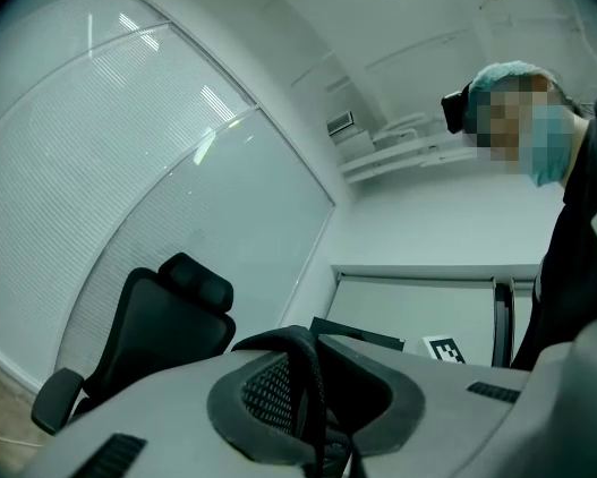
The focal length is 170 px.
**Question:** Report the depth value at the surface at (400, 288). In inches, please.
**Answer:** 47.8

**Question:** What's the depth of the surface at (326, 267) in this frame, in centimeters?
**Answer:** 163.1

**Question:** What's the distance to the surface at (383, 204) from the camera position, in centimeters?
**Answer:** 180.0

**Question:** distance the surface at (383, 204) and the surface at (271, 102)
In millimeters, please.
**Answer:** 1552

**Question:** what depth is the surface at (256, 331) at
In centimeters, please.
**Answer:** 109.1

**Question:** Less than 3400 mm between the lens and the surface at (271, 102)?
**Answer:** yep

